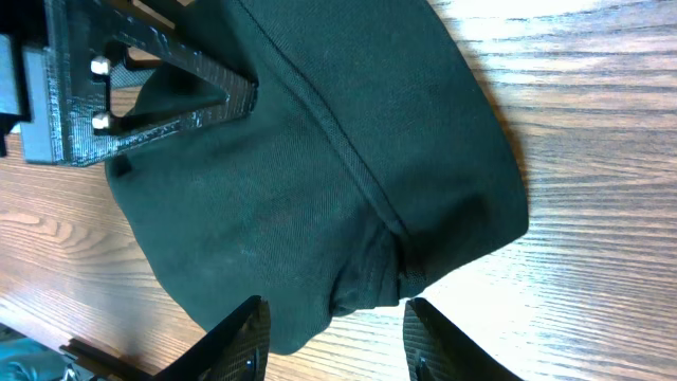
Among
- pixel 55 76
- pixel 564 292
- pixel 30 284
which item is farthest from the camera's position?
pixel 30 284

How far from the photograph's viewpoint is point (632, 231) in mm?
151

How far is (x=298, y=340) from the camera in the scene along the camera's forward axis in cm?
22.4

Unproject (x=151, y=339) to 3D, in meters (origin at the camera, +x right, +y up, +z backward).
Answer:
(-0.212, -0.173, -0.393)

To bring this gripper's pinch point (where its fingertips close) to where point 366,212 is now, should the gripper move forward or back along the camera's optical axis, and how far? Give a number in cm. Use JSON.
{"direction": "forward", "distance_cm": 9.4}

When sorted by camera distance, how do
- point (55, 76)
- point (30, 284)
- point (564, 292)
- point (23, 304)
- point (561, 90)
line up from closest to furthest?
point (55, 76) < point (561, 90) < point (564, 292) < point (30, 284) < point (23, 304)

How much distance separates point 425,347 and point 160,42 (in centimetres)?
13.5

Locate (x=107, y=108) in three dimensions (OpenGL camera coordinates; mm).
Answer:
(-87, 31, -129)

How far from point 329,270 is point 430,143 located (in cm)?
9.1

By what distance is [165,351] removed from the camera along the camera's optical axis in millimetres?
389

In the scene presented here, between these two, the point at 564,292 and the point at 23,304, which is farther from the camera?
the point at 23,304

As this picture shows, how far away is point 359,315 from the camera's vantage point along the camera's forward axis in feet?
0.79

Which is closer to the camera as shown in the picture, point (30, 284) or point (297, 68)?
point (297, 68)

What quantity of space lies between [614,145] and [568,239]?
0.05 metres

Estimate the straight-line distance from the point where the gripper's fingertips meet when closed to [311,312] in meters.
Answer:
0.12

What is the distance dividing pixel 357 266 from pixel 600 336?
12.8cm

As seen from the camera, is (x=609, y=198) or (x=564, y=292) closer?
(x=609, y=198)

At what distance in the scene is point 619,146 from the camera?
5.60 inches

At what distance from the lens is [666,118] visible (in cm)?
13.3

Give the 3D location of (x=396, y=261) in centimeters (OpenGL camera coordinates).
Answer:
(3.4, -4.0, -19.0)

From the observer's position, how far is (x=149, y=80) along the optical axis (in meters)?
0.20

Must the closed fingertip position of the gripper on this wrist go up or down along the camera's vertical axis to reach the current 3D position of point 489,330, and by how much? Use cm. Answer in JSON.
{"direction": "down", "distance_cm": 4.8}

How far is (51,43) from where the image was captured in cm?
11.2

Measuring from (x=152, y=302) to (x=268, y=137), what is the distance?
274 millimetres

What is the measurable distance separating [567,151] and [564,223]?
3.5 cm

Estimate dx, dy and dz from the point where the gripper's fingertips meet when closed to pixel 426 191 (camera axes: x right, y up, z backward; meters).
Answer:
(0.047, 0.034, -0.081)

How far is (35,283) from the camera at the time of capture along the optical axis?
49.1cm
